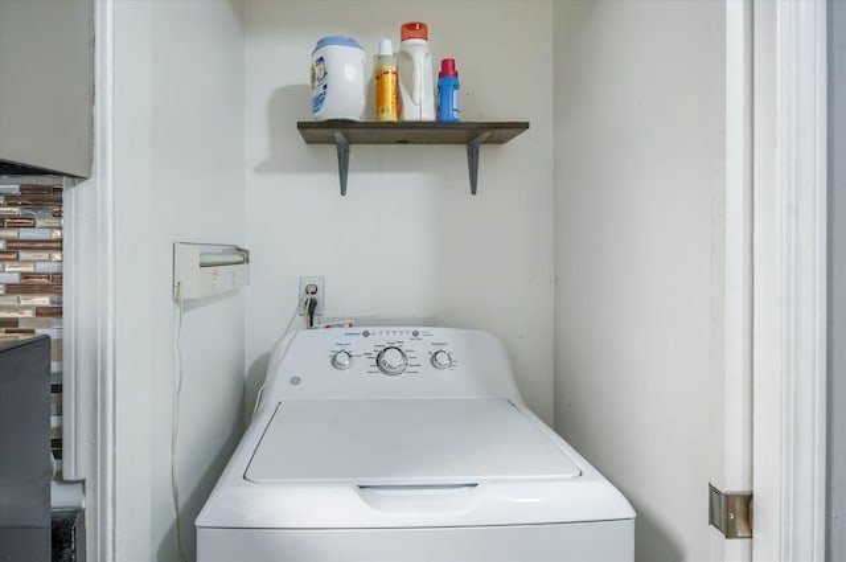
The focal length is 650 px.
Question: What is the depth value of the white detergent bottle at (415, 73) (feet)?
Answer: 5.2

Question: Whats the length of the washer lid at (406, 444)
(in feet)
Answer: 1.9

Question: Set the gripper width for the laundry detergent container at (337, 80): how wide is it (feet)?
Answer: 0.4

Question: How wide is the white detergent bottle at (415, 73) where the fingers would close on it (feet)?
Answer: 0.3

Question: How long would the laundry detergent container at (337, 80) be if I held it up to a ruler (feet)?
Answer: 0.6

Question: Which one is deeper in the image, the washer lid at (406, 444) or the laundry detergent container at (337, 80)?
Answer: laundry detergent container

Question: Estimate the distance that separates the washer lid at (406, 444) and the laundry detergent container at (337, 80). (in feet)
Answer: 2.8

